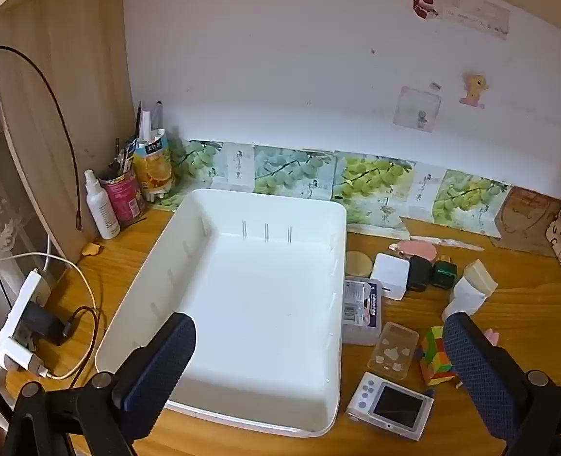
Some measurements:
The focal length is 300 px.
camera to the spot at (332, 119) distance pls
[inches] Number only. 18.9
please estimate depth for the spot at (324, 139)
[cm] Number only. 50.8
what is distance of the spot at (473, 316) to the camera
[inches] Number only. 14.3
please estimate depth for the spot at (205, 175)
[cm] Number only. 61.2
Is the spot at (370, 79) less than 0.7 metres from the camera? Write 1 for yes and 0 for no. 1
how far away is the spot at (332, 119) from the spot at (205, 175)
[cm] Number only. 28.9
